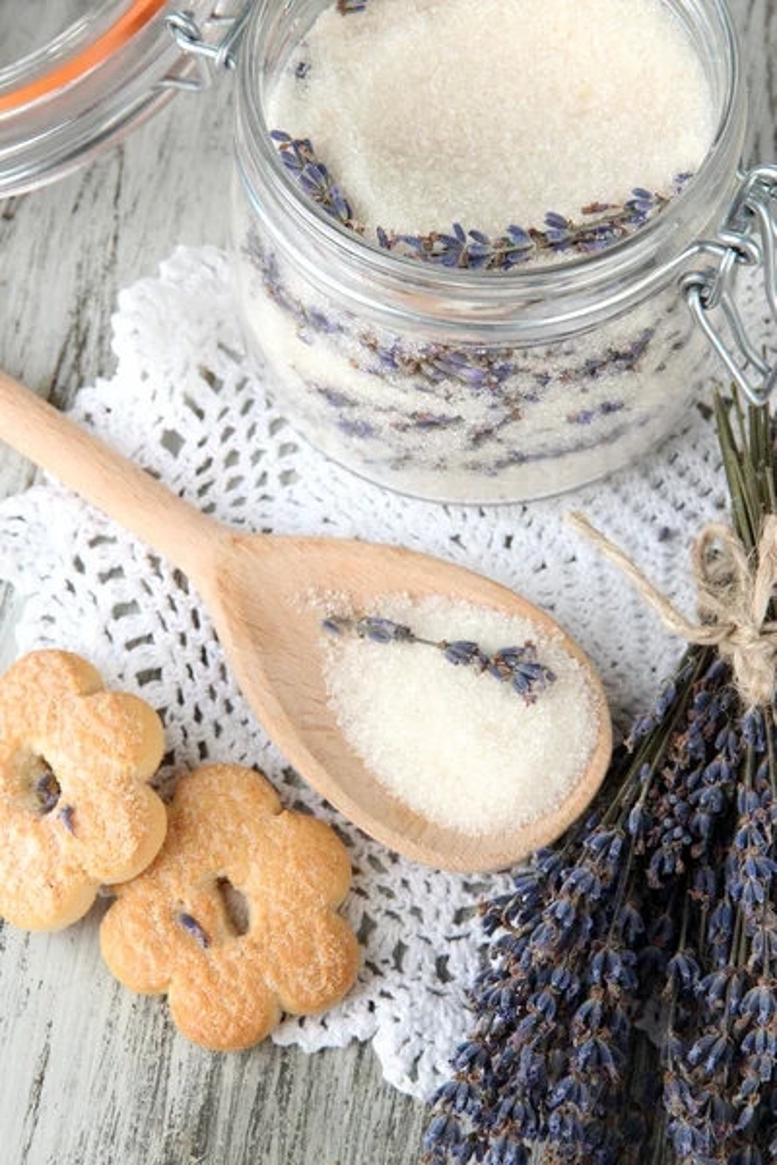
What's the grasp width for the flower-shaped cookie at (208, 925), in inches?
around 2 inches
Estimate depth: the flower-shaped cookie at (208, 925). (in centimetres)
around 42 centimetres
